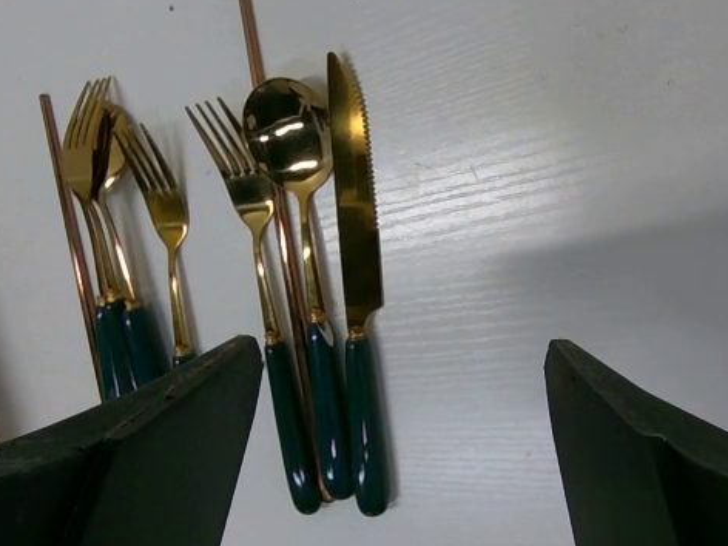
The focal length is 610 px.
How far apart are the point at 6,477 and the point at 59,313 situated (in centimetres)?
31.6

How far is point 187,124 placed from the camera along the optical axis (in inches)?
11.32

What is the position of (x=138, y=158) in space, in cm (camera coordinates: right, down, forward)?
(-10.6, -5.4, 29.7)

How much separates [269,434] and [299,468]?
1.04 inches

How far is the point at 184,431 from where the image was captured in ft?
0.352

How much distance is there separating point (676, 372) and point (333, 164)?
154mm

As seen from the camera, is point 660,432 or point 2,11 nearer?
point 660,432

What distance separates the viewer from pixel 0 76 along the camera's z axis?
1.124ft

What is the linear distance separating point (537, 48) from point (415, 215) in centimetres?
7.7

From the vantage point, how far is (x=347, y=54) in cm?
24.3

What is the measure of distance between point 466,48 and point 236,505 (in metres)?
0.246

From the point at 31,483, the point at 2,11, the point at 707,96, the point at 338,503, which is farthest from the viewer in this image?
the point at 2,11

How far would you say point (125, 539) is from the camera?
3.46 inches

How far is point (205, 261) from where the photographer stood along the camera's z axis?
297 mm

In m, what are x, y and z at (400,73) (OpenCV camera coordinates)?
(0.014, -0.077, 0.234)

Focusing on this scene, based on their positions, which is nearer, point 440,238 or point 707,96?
point 707,96

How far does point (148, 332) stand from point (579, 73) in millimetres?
235

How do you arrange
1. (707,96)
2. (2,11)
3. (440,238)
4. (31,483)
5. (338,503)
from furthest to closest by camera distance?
(2,11) → (338,503) → (440,238) → (707,96) → (31,483)

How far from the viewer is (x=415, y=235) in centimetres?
24.3

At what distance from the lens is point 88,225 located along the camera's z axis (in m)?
0.316

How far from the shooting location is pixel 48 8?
12.46 inches

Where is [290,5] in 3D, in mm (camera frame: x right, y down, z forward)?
(-30, -110, 252)

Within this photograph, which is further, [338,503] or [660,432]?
[338,503]
